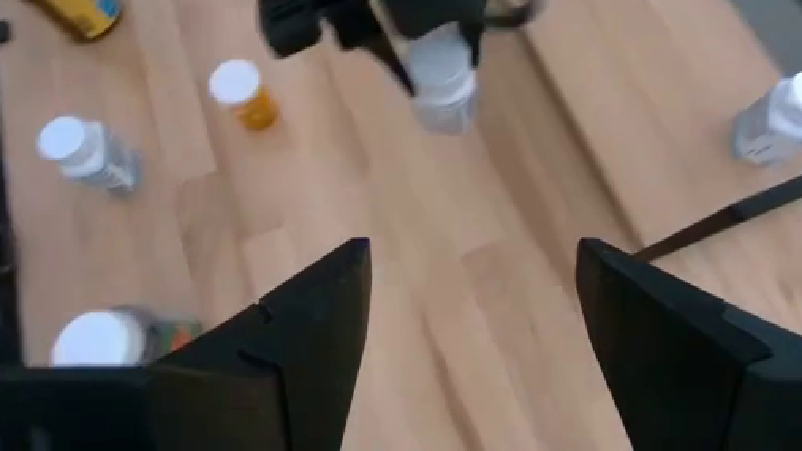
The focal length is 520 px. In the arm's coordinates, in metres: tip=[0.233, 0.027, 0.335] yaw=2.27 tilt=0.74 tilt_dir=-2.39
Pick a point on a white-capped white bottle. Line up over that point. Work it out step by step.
White-capped white bottle: pixel (440, 68)
Where the gripper would land: (460, 345)
Gap right in the image ~ -0.012 m
Gap up in the image ~ 0.166 m
Image right, in the arm's axes = (cos(yaw), sin(yaw)) = (cos(2.27), sin(2.27)) = (-0.644, 0.765)
Image up, in the arm's axes = (-sin(yaw), cos(yaw)) = (-0.765, -0.644)
Move = gap right * image right + gap up * image up = -0.012 * (-0.644, 0.765) + 0.166 * (-0.765, -0.644) = (-0.119, -0.116) m
Goal = tip + move = (0.233, 0.027) + (-0.119, -0.116) = (0.114, -0.089) m
Distance to move = sqrt((-0.119)**2 + (-0.116)**2) = 0.166 m
Lined up already (within 0.02 m)? 0.166 >= 0.02, so no
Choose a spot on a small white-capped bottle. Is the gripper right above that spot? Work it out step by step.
Small white-capped bottle: pixel (780, 124)
Where the gripper would land: (460, 345)
Gap right in the image ~ 0.244 m
Gap up in the image ~ 0.154 m
Image right, in the arm's axes = (cos(yaw), sin(yaw)) = (cos(2.27), sin(2.27)) = (-0.644, 0.765)
Image up, in the arm's axes = (-sin(yaw), cos(yaw)) = (-0.765, -0.644)
Move = gap right * image right + gap up * image up = 0.244 * (-0.644, 0.765) + 0.154 * (-0.765, -0.644) = (-0.275, 0.087) m
Goal = tip + move = (0.233, 0.027) + (-0.275, 0.087) = (-0.042, 0.114) m
Distance to move = sqrt((-0.275)**2 + 0.087**2) = 0.288 m
Lined up (within 0.02 m)? 0.288 >= 0.02, so no
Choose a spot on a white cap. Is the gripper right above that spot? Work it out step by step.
White cap: pixel (103, 339)
Where the gripper would land: (460, 345)
Gap right in the image ~ -0.234 m
Gap up in the image ~ -0.005 m
Image right, in the arm's axes = (cos(yaw), sin(yaw)) = (cos(2.27), sin(2.27)) = (-0.644, 0.765)
Image up, in the arm's axes = (-sin(yaw), cos(yaw)) = (-0.765, -0.644)
Move = gap right * image right + gap up * image up = -0.234 * (-0.644, 0.765) + (-0.005) * (-0.765, -0.644) = (0.155, -0.176) m
Goal = tip + move = (0.233, 0.027) + (0.155, -0.176) = (0.388, -0.149) m
Distance to move = sqrt(0.155**2 + (-0.176)**2) = 0.235 m
Lined up (within 0.02 m)? 0.235 >= 0.02, so no
